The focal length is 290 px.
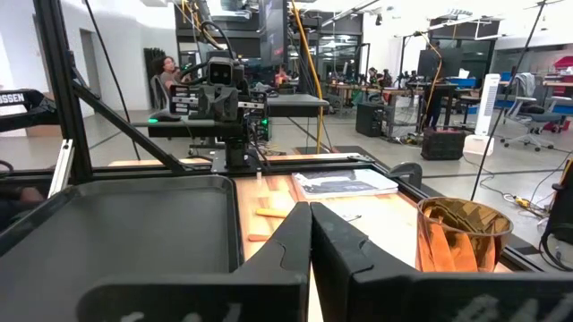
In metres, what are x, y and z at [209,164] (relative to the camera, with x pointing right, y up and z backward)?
(-0.199, -0.004, -0.773)

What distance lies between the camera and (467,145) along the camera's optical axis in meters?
4.017

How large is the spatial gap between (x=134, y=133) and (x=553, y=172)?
4.460m

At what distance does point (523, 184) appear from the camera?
306.9 cm

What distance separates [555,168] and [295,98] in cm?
401.2

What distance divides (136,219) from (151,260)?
0.138 metres

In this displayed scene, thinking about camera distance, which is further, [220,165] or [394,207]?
[220,165]

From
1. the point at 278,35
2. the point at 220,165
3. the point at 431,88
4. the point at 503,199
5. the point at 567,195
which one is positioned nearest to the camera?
the point at 220,165

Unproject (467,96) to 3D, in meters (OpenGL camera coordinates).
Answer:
(2.801, 1.016, -4.389)

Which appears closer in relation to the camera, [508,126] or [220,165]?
[220,165]

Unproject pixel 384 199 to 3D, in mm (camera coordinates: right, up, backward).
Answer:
(212, -79, -612)

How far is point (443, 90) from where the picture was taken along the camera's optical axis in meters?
4.172

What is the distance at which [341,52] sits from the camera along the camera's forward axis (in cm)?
533.4

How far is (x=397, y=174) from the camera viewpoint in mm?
717

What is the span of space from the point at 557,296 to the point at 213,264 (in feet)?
1.266

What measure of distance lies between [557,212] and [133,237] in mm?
2419

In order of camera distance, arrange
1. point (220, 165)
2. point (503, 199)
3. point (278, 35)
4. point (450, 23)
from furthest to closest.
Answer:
point (450, 23), point (503, 199), point (278, 35), point (220, 165)

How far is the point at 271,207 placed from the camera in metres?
0.561

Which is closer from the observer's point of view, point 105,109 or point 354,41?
point 105,109

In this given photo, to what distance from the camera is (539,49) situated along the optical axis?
16.453 feet

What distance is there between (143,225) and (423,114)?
4.670 m

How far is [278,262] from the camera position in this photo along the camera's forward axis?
62mm

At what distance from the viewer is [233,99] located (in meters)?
0.543
